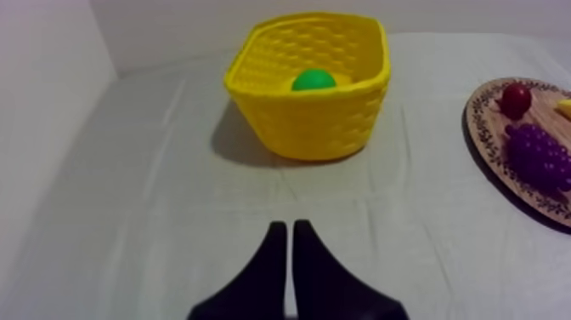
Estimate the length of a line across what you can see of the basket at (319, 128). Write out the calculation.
Physical size: about 18.0 cm
Opposite edges: (225, 86), (387, 86)
Size in pixels = 387 - 225 = 162 px
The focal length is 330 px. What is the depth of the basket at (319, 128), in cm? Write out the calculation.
Depth = focal length * physical size / size in pixels = 330 * 18.0 / 162 = 36.7 cm
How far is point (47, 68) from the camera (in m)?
0.464
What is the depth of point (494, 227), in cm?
30.2
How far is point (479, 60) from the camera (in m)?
0.548
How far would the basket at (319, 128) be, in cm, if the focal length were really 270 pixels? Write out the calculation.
Depth = focal length * physical size / size in pixels = 270 * 18.0 / 162 = 30.0 cm
